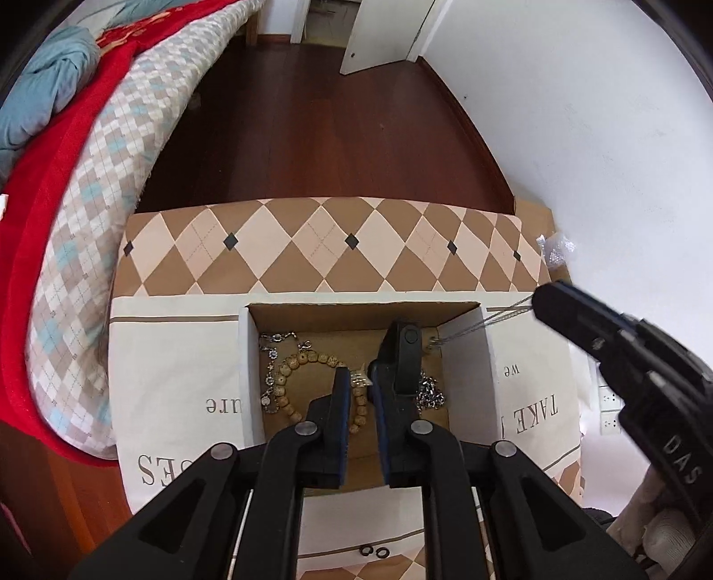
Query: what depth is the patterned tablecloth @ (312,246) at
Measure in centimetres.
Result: Maybe 26.1 cm.
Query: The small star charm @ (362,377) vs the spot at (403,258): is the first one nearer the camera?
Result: yes
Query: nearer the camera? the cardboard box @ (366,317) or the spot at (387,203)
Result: The closer one is the cardboard box @ (366,317).
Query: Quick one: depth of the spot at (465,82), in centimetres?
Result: Approximately 110.3 cm.
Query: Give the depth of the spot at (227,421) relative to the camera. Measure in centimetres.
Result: About 19.3 cm from the camera.
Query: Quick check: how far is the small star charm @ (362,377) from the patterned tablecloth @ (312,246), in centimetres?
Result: About 13.3 cm.
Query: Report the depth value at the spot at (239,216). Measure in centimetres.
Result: The spot at (239,216) sits about 24.9 cm away.
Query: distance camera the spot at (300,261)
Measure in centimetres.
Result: The spot at (300,261) sits about 25.3 cm away.
